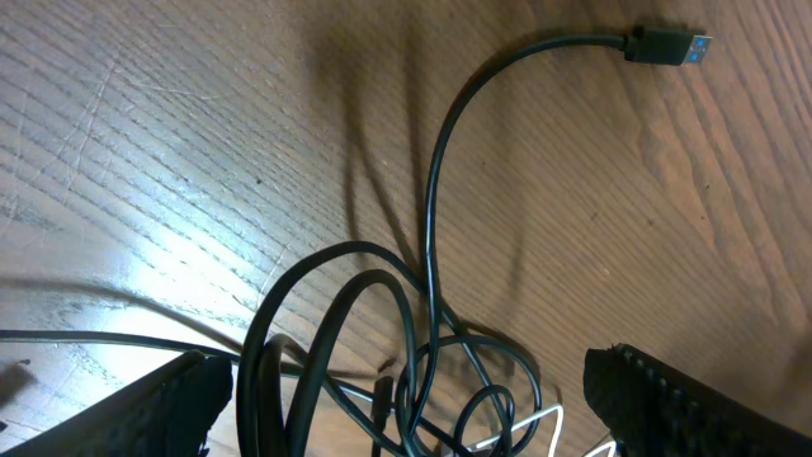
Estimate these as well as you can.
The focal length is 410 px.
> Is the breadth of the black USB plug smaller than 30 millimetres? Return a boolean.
true
